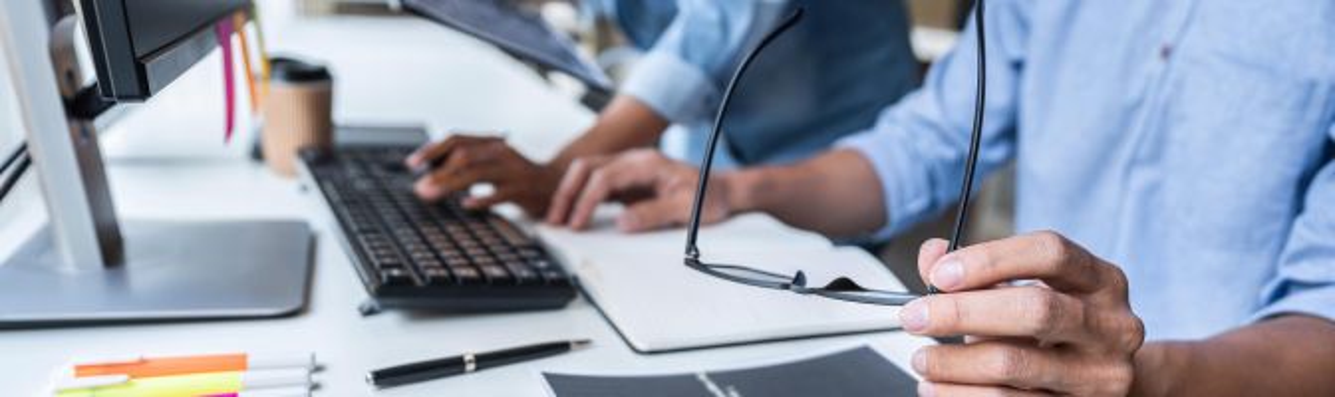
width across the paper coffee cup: 6.7 cm.
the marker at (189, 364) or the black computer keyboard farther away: The black computer keyboard.
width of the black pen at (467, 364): 1.1 cm.
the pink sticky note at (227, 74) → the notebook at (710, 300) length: 38.6 cm.
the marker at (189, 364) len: 14.1 cm.
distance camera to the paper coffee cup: 128.8 cm.
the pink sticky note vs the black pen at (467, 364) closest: The black pen.
